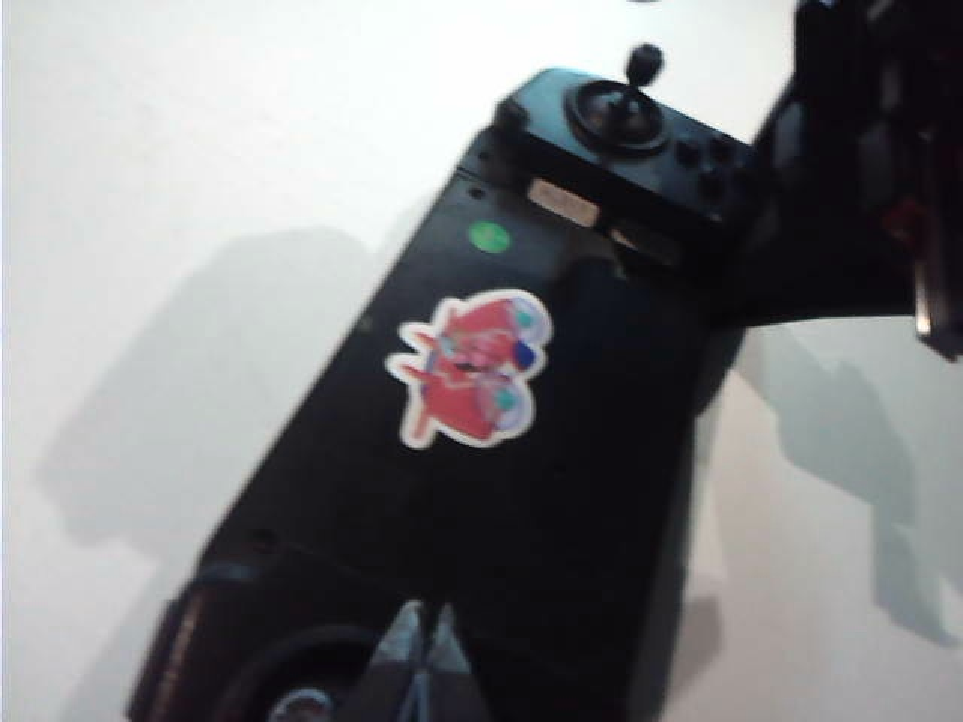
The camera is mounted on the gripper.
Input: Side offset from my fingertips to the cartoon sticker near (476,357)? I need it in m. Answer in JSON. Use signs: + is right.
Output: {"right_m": 0.004}
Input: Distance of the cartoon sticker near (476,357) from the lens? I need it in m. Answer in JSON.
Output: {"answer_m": 0.156}
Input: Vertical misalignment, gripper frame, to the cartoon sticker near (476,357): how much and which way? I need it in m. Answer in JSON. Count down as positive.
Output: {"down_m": -0.005}
